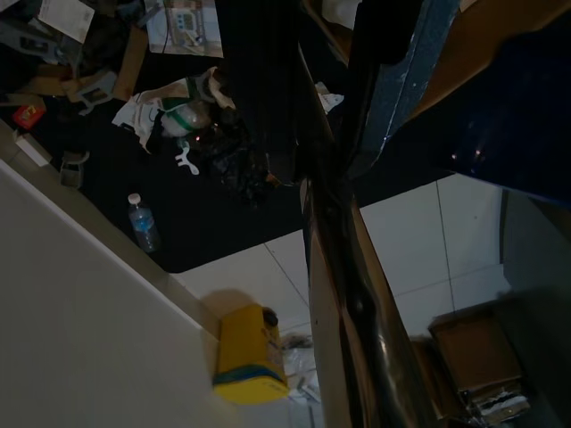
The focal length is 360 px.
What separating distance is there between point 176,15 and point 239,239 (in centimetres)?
54.5

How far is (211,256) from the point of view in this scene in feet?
3.256

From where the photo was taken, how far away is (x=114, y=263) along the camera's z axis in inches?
33.58

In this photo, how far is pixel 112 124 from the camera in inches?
28.11

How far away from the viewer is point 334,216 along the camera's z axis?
3.11 inches

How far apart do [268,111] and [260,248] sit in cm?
94.8

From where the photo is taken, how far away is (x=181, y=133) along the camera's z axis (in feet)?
2.354

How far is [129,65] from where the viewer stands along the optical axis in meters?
0.618

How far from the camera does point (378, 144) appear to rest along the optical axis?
0.082 metres

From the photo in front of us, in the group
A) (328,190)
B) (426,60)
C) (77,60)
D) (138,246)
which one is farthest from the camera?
(138,246)

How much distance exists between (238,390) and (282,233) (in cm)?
49.1

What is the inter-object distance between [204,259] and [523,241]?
0.880 meters

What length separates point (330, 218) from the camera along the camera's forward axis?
0.079 meters

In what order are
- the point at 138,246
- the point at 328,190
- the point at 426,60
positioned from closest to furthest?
the point at 426,60 < the point at 328,190 < the point at 138,246

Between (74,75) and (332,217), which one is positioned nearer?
(332,217)

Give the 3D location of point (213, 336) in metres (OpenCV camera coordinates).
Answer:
(-0.225, 0.379, 1.124)

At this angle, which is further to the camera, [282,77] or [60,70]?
[60,70]

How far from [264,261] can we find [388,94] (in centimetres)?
99.8

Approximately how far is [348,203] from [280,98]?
29 mm

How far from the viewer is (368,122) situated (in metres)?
0.074

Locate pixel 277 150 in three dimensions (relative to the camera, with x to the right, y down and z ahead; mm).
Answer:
(-2, -16, 84)

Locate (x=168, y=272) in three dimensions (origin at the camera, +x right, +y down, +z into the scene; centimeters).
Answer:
(-33.4, 15.6, 101.3)

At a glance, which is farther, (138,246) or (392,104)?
(138,246)
